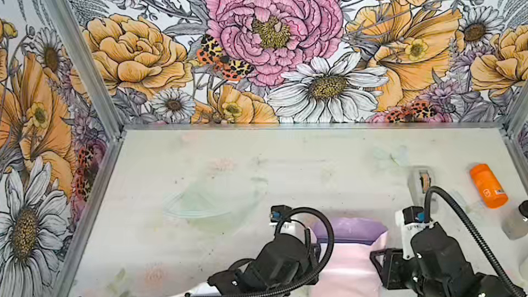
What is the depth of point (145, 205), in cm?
106.7
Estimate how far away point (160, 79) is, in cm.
116.8
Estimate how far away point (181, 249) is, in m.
0.988
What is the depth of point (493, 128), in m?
1.280
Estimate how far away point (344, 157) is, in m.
1.181
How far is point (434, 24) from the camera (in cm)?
103.2
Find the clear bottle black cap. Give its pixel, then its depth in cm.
(516, 224), 96.3 cm
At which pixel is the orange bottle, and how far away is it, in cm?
(493, 195), 103.5 cm
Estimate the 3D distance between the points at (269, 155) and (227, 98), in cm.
21.2
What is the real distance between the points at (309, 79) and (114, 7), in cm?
51.7
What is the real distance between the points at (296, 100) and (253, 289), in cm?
69.5
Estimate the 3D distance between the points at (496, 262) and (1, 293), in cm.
87.2
